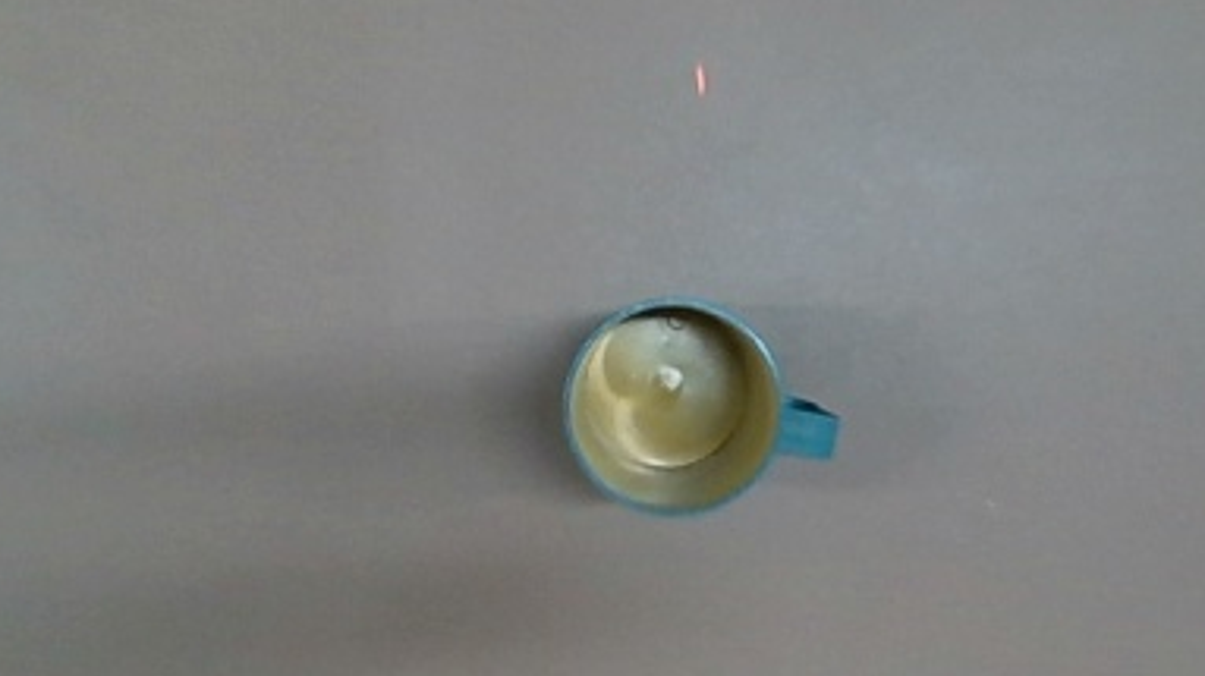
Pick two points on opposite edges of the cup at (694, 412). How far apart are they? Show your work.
Physical size ≈ 9.4 cm
Endpoints: (646, 303), (732, 498)
Size in the image = √((732 − 646)² + (498 − 303)²) = 213 px
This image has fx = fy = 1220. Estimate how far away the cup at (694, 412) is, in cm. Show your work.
Distance from the camera = focal length × physical size ÷ size in the image = 1220 × 9.4 ÷ 213 = 53.8 cm
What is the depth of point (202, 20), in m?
0.525
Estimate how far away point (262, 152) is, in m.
0.531
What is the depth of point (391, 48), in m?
0.527
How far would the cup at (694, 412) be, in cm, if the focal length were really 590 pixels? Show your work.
Distance from the camera = focal length × physical size ÷ size in the image = 590 × 9.4 ÷ 213 = 26.0 cm
